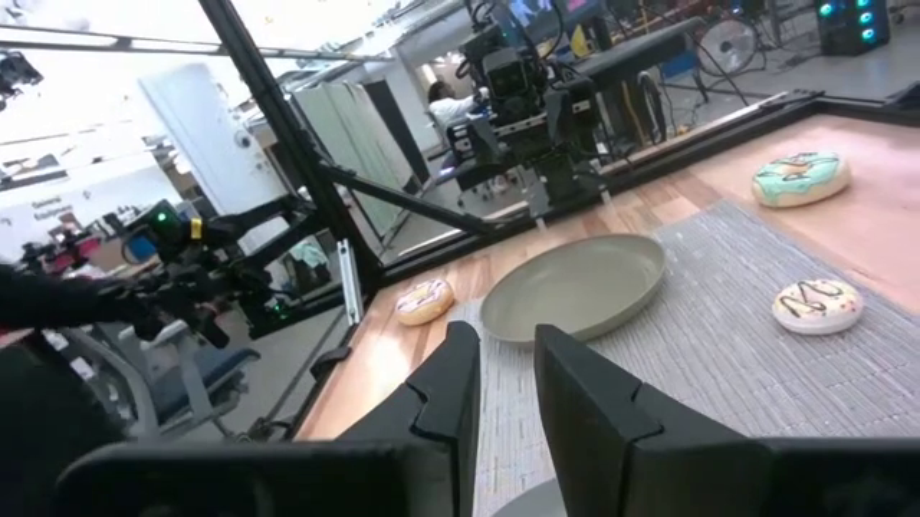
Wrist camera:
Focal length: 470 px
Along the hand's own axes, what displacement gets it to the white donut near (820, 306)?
0.227 meters right, then 0.080 meters down, then 0.181 meters forward.
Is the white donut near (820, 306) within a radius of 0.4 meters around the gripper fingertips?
Yes.
